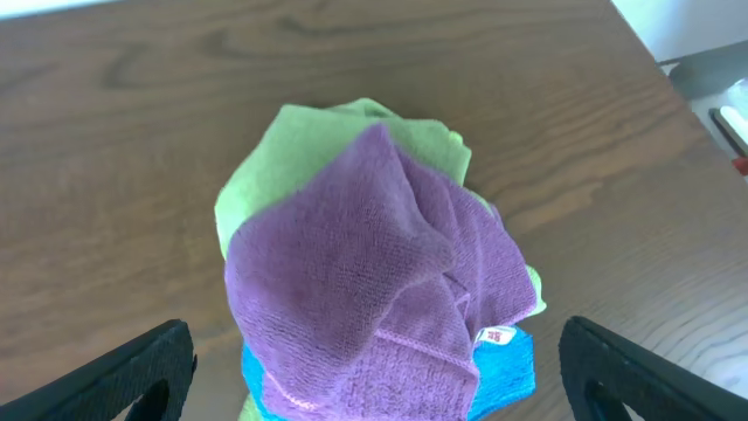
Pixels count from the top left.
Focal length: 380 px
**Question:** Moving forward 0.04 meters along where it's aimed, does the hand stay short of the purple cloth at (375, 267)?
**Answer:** Yes.

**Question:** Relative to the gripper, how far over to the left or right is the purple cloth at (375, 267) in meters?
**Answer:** Right by 0.002 meters.

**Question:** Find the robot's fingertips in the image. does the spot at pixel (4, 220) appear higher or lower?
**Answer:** Higher.

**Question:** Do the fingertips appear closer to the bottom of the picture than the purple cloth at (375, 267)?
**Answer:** Yes.

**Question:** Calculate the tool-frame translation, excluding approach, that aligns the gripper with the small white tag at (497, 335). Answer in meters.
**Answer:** Right by 0.074 meters and down by 0.089 meters.

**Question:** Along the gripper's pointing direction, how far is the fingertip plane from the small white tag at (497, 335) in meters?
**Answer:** 0.100 meters.

